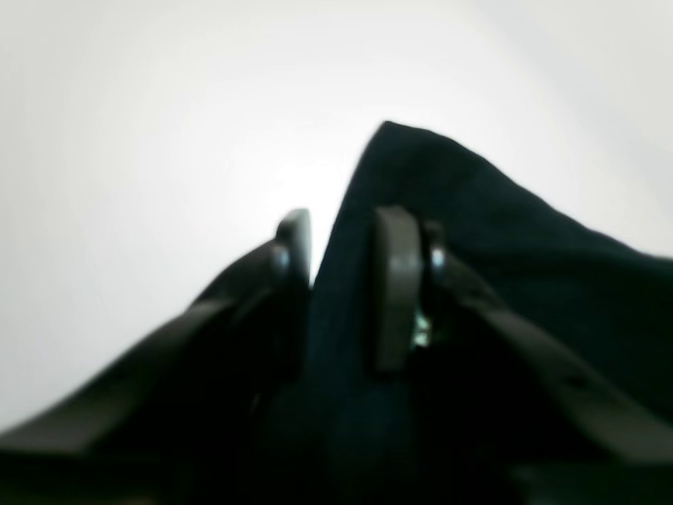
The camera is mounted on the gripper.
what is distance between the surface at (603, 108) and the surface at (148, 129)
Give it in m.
0.162 m
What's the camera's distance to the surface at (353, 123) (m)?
0.132 m
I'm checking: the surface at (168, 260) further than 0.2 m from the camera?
no
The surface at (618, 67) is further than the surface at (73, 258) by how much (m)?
0.022 m
